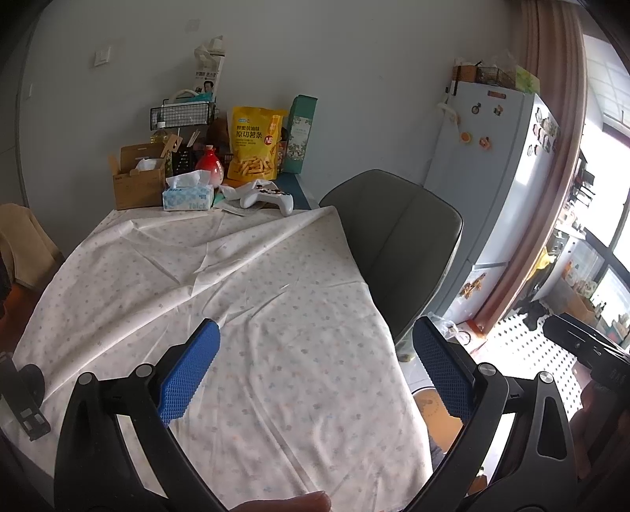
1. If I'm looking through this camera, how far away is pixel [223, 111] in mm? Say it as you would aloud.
eight hundred sixty-six millimetres
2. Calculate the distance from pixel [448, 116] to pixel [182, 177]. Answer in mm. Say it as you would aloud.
one thousand two hundred forty-one millimetres
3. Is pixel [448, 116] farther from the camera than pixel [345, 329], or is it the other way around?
pixel [448, 116]
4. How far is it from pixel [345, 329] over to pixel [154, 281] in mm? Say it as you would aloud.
three hundred fifty-one millimetres
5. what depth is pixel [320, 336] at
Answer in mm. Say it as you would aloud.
three hundred fifty-seven millimetres
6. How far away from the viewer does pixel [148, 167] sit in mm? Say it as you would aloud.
five hundred thirty-one millimetres
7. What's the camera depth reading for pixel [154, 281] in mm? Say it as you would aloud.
three hundred seventy-one millimetres
